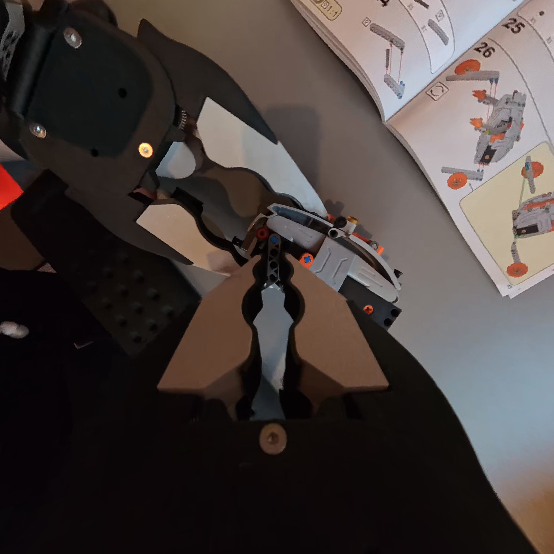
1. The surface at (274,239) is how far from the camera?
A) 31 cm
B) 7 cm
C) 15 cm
C
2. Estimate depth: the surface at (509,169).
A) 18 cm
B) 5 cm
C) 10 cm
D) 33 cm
A
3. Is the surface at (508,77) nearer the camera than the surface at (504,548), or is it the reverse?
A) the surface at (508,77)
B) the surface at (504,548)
B
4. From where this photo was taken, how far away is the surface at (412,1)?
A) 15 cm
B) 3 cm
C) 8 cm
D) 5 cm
A
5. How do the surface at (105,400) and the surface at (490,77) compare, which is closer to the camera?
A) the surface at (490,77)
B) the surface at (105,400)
A
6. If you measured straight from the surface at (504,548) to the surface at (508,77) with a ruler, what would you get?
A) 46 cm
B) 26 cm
B
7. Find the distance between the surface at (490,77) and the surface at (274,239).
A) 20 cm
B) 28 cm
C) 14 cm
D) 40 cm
A
